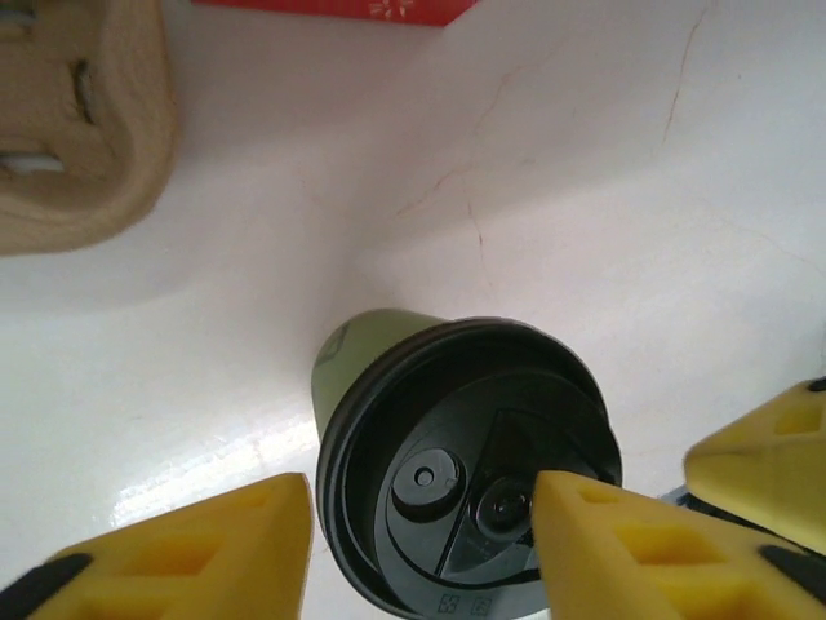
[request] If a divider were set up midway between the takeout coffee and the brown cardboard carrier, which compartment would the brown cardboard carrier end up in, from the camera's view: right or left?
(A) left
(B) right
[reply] (A) left
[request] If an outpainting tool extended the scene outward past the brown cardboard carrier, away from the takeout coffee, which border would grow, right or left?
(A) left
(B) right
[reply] (A) left
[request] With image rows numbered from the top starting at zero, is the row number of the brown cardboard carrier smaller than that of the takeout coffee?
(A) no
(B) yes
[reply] (B) yes
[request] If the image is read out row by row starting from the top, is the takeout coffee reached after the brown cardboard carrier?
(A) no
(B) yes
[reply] (B) yes
